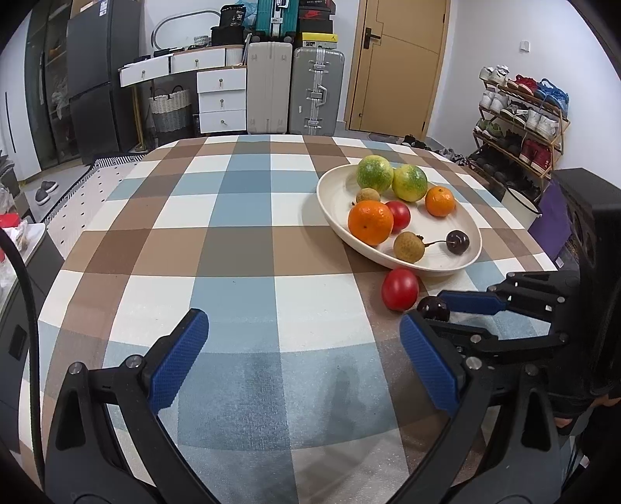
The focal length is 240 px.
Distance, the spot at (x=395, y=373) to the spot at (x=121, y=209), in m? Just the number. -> 0.41
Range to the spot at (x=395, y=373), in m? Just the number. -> 0.16
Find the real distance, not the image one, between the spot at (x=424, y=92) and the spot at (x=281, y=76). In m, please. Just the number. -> 1.75
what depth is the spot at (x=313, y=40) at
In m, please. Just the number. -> 1.39
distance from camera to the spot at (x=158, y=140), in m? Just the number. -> 1.81
